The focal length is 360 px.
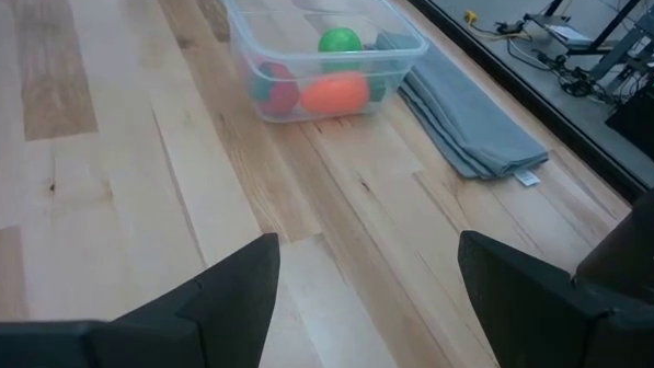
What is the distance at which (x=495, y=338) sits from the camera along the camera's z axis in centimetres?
8.5

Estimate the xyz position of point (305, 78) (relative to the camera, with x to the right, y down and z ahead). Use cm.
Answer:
(-1.8, -8.8, 29.7)

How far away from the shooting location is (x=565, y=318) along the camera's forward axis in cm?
6.1

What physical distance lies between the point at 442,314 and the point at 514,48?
3.505 m

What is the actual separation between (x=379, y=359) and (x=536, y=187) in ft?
0.869

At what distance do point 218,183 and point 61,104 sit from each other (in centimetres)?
14.8

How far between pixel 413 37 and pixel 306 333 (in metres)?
0.285

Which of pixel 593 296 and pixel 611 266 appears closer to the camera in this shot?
pixel 593 296

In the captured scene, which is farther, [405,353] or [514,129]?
[514,129]

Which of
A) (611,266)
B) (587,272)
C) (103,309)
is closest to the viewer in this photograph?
(103,309)

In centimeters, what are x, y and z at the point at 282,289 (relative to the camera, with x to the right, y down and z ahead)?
(-3.0, 7.1, 24.1)

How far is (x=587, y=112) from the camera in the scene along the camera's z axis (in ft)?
8.607

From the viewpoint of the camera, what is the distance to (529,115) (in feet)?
1.541

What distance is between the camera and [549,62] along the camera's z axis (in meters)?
3.072

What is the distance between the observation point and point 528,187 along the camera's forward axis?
1.218 ft

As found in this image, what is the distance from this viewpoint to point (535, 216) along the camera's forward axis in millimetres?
347

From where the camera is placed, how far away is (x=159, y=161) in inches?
11.12

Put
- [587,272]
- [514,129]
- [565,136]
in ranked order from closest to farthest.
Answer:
[587,272], [514,129], [565,136]

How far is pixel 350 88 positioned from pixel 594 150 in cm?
32.6

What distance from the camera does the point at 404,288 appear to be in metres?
0.262

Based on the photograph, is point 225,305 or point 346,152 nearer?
point 225,305

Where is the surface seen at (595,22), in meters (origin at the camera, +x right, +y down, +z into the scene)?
(2.601, -1.566, 3.353)
